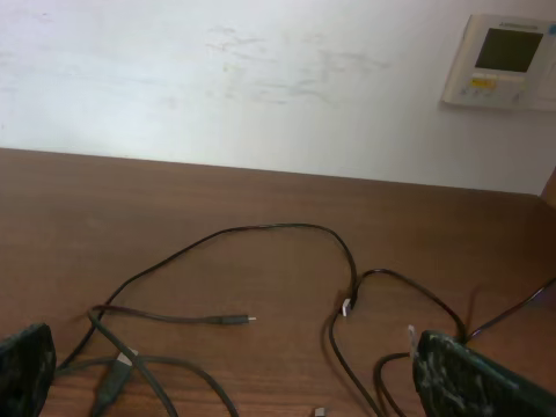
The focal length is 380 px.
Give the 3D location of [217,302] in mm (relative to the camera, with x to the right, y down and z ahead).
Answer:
(-57, 87, 343)

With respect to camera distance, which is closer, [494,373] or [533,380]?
[494,373]

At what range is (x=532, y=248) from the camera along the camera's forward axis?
0.532m

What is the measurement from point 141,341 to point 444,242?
39.2 centimetres

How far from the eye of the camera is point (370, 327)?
13.78 inches

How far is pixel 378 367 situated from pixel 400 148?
43.0 cm

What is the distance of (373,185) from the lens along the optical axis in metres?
0.641

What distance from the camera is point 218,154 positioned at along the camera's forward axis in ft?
2.029

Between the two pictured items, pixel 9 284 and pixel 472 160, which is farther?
pixel 472 160

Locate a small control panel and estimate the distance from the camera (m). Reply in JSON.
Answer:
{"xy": [510, 60], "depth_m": 0.601}

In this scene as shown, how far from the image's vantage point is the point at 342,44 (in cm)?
56.1

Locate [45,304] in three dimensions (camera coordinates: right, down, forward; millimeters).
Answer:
(-201, 83, 305)

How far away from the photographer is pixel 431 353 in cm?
9.1

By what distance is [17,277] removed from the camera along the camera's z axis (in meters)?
0.326

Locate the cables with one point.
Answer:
[262, 227]

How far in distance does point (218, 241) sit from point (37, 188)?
10.43 inches

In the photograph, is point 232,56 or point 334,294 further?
point 232,56

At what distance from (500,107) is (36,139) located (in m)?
0.749

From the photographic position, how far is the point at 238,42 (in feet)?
1.769
